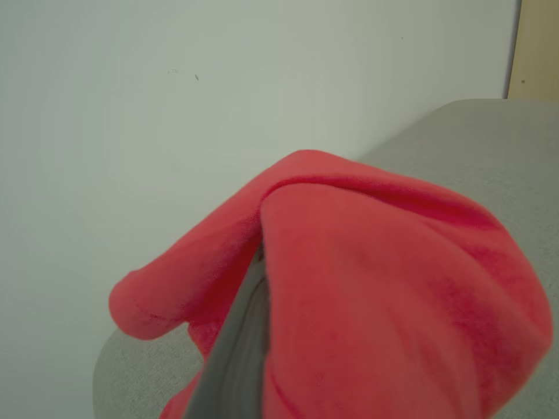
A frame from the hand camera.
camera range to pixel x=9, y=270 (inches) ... 13
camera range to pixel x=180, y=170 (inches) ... 16
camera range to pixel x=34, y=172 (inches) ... 12
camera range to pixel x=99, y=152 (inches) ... 14
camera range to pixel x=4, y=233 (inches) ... 13
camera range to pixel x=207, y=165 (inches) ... 17
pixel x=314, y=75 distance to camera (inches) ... 19
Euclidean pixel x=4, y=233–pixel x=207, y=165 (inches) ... 10
